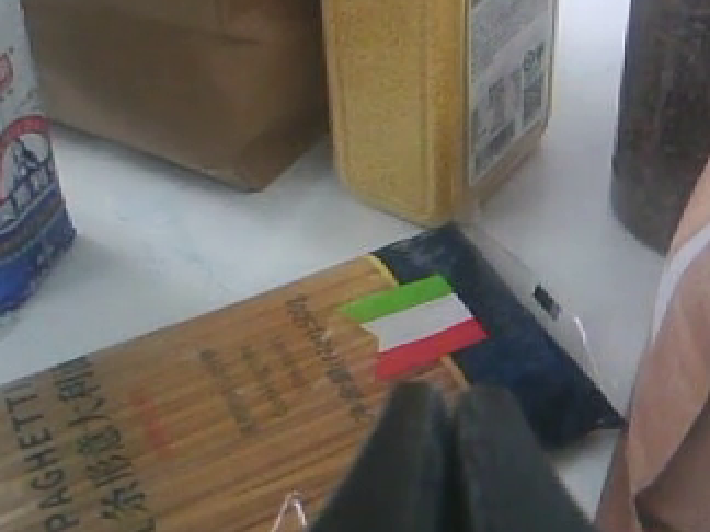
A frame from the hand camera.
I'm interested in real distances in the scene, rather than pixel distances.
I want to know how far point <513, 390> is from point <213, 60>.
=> 15.4 cm
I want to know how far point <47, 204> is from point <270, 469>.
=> 13.4 cm
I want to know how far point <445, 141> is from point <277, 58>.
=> 6.9 cm
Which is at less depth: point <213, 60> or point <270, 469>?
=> Point <270, 469>
